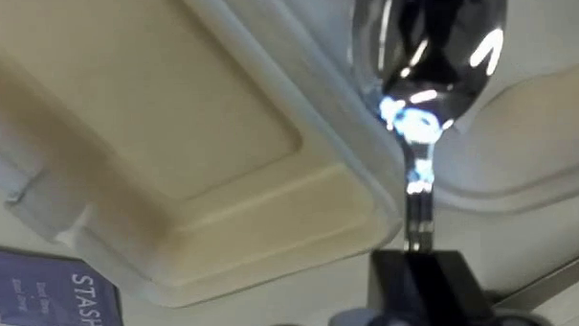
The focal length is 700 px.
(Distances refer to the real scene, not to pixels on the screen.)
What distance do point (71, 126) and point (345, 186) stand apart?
12.2 centimetres

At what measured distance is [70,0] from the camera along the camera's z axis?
266mm

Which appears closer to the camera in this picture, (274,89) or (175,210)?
(274,89)

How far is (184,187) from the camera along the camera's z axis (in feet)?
1.06

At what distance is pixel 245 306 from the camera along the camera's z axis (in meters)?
0.37

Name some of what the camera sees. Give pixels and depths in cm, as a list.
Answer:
- spoon [431,52]: 16.2 cm

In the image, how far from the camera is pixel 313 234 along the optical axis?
0.31m

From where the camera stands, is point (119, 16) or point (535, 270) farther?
point (535, 270)

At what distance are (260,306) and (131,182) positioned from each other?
0.10 metres

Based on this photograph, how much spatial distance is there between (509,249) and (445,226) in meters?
0.03

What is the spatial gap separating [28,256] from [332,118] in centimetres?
19.2

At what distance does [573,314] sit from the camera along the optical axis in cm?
29.0

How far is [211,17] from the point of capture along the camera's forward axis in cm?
25.3

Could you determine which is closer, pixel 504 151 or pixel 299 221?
pixel 504 151

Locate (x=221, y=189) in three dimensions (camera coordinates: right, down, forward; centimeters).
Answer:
(-3.1, 1.2, 32.0)

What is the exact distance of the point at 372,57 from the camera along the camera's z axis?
169 millimetres

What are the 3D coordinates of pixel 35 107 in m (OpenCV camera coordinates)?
(-0.109, -0.023, 0.304)

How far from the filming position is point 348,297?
34.9cm
